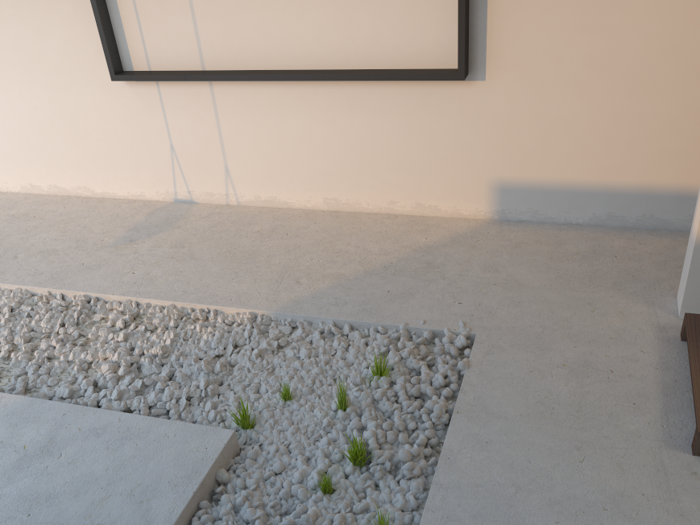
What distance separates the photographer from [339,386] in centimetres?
251

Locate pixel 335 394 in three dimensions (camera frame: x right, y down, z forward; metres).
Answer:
(-0.06, 0.50, 2.68)

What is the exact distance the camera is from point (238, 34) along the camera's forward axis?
3779mm

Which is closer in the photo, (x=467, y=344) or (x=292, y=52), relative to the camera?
(x=467, y=344)

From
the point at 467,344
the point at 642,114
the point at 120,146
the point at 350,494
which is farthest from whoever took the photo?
the point at 120,146

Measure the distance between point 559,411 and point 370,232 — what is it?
5.44 ft

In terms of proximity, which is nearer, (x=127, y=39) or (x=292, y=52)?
(x=292, y=52)

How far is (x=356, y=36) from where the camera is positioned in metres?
3.60

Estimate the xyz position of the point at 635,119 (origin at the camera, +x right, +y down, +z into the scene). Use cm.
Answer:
(133, -66, 340)

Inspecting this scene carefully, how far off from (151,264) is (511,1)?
84.7 inches

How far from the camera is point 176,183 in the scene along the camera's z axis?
14.3 feet

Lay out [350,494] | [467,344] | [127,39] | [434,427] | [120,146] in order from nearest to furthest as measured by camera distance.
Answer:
1. [350,494]
2. [434,427]
3. [467,344]
4. [127,39]
5. [120,146]

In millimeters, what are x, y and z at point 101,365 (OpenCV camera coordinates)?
(-1049, 432, 2960)

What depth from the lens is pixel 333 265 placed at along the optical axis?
3.55 meters

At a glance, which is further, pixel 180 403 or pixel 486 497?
pixel 180 403

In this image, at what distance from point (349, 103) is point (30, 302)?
192 centimetres

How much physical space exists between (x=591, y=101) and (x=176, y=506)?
258 cm

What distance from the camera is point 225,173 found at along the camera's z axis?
166 inches

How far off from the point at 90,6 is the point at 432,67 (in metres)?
1.89

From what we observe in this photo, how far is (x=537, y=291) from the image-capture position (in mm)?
3176

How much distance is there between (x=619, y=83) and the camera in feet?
11.0

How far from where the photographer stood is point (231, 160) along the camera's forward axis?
4.18 m

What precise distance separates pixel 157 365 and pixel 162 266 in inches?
34.4
